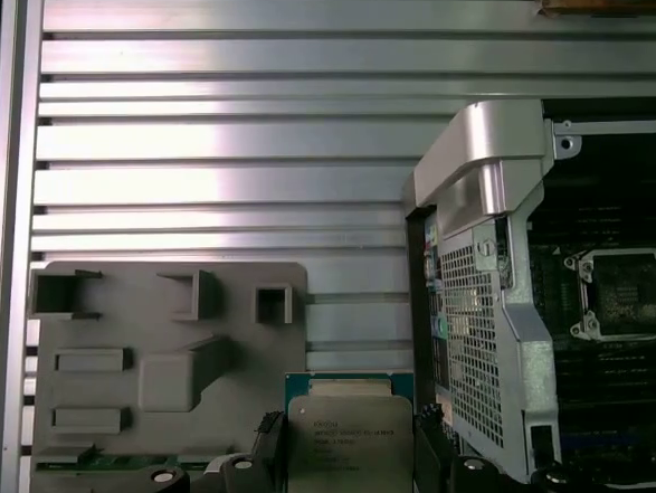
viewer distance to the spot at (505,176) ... 0.220 m
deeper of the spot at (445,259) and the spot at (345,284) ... the spot at (345,284)
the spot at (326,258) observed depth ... 0.380 m
